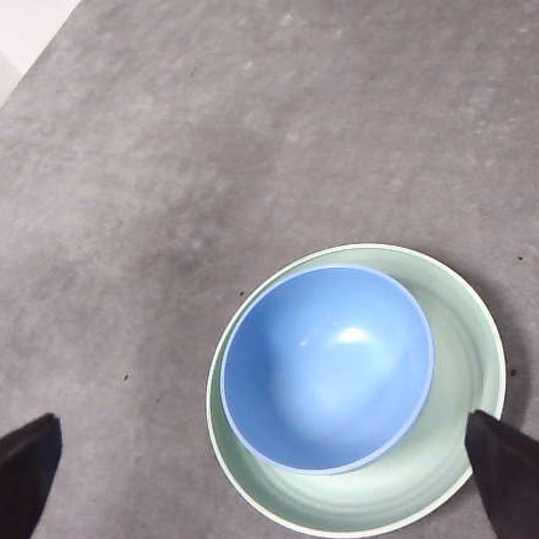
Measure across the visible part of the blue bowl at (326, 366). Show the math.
True size ≈ 13.2 cm
Edges: (327, 267), (327, 473)
Size in pixels = 473 − 267 = 206 px
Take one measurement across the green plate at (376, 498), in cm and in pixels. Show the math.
True size ≈ 19.5 cm
Edges: (286, 525), (421, 255)
Size in pixels = √((421 − 286)² + (525 − 255)²) = 302 px
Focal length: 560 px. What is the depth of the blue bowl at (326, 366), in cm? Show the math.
Depth = focal length × true size / size in pixels = 560 × 13.2 / 206 = 35.9 cm
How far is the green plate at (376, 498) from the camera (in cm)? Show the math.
Depth = focal length × true size / size in pixels = 560 × 19.5 / 302 = 36.2 cm
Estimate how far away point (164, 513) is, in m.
0.397
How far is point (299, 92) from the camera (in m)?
0.552
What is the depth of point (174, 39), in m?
0.699
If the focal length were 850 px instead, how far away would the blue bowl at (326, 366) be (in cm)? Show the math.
Depth = focal length × true size / size in pixels = 850 × 13.2 / 206 = 54.5 cm
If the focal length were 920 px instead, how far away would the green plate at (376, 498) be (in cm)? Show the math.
Depth = focal length × true size / size in pixels = 920 × 19.5 / 302 = 59.4 cm
